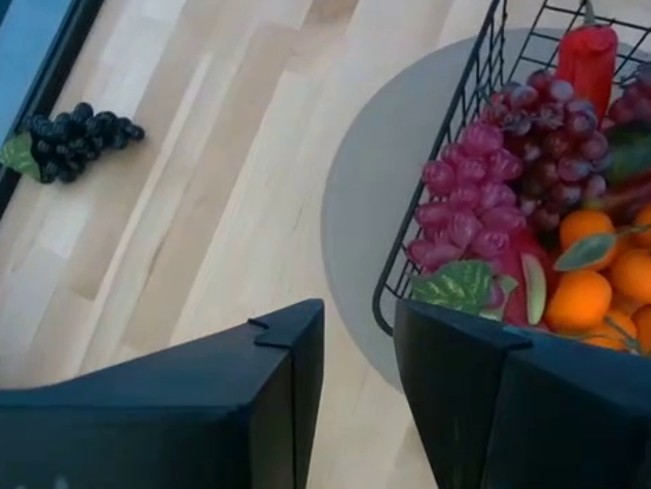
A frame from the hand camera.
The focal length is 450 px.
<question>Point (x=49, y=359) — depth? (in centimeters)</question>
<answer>~44.9 cm</answer>
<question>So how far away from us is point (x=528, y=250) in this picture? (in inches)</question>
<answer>~12.3 in</answer>
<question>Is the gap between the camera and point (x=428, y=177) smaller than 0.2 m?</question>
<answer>no</answer>
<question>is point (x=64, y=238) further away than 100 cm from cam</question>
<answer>no</answer>
